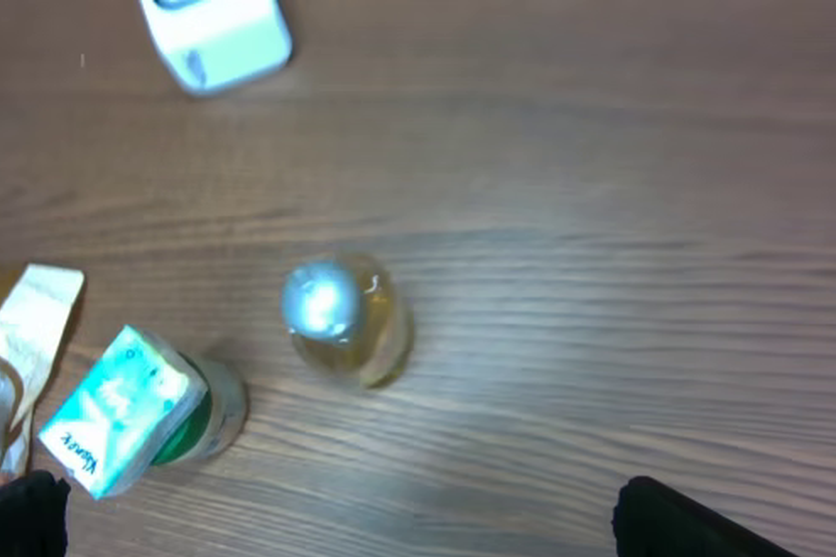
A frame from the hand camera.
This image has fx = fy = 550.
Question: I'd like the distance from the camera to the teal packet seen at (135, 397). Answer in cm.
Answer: 27.3 centimeters

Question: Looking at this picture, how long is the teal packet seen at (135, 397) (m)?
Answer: 0.079 meters

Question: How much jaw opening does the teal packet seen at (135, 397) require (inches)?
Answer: 2.0 inches

